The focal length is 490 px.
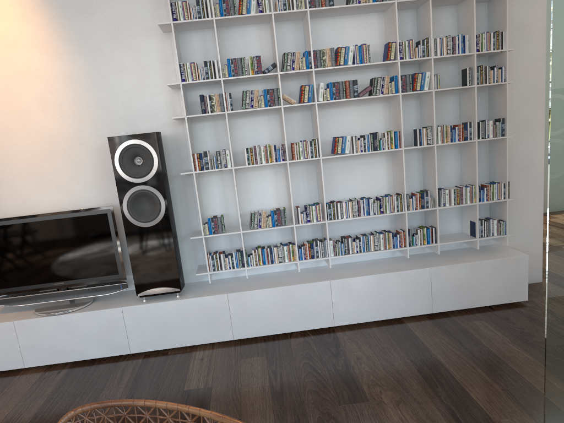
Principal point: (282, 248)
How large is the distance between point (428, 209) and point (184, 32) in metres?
1.87

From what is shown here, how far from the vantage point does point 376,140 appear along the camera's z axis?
301 cm

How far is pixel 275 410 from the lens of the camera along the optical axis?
2.27 m

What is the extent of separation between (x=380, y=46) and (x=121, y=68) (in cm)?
162

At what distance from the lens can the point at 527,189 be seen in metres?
3.38

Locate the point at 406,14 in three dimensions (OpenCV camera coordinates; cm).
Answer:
(78, -147, 306)

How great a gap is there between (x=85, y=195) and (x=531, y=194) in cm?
301

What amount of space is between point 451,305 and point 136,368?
6.54 feet

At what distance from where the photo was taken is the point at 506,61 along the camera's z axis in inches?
116

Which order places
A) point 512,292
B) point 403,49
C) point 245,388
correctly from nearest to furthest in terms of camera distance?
point 245,388 → point 403,49 → point 512,292

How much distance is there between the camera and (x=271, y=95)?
2.89 metres

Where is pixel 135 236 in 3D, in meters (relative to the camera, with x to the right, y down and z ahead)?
(-0.87, -0.07, 2.89)

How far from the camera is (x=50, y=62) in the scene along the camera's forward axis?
2.94 metres

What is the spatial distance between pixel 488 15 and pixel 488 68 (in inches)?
15.8

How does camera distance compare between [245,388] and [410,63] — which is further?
[410,63]

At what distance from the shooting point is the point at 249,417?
2.23 meters

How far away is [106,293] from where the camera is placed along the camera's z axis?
3087 millimetres

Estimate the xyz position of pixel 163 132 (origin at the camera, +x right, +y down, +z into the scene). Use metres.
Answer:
(-0.75, -0.73, 3.09)

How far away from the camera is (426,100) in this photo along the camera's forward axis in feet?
10.1

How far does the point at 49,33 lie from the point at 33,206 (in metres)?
1.06

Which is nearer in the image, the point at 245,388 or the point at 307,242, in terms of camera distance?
the point at 245,388

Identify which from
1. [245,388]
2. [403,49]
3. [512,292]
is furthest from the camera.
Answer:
[512,292]
